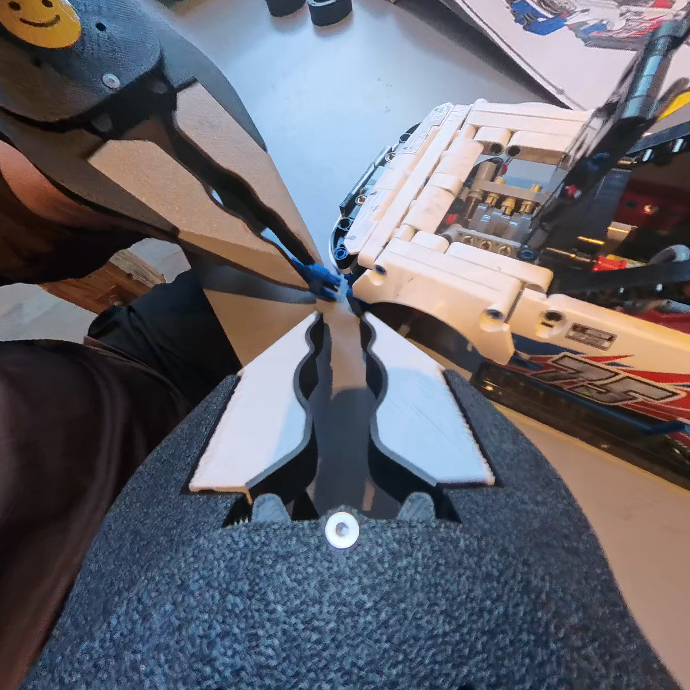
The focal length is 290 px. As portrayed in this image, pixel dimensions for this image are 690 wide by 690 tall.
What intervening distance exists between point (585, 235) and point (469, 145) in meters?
0.071

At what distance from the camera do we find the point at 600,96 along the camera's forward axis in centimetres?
18.4

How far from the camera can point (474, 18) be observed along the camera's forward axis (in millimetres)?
213

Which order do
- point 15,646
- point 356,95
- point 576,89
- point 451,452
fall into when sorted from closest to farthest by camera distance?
point 451,452 < point 15,646 < point 576,89 < point 356,95

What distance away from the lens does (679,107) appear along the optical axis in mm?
172

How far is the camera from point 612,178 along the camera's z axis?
109 millimetres

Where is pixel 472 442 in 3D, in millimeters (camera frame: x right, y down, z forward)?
(32, 24, 73)

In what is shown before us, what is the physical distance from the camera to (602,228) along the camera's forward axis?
0.334 ft

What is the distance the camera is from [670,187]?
112 millimetres

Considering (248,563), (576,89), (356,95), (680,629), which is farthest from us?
(356,95)

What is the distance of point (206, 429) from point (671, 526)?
16.9cm

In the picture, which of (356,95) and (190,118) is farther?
(356,95)

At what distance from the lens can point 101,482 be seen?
0.576ft

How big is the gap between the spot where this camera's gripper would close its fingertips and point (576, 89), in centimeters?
21.8

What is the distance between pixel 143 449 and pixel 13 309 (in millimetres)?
1686

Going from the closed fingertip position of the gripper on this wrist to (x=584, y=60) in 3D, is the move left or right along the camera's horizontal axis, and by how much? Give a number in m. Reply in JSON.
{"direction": "right", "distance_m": 0.162}

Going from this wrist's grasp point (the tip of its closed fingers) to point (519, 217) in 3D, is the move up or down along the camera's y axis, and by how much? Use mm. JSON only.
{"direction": "up", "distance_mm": 44}

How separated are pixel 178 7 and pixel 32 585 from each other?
0.627m

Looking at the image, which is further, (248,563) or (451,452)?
(451,452)

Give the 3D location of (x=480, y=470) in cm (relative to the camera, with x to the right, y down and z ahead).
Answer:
(3.1, 2.9, 6.6)

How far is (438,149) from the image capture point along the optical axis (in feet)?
0.456

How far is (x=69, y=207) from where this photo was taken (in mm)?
169

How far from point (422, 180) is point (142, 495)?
0.152 meters

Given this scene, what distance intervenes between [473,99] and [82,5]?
0.738 ft

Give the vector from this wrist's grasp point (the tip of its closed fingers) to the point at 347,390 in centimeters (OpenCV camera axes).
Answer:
(0.2, 3.9, 0.2)

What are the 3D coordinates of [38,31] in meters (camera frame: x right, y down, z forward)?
(-0.118, -0.121, 0.112)

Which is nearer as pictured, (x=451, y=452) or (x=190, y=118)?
(x=451, y=452)
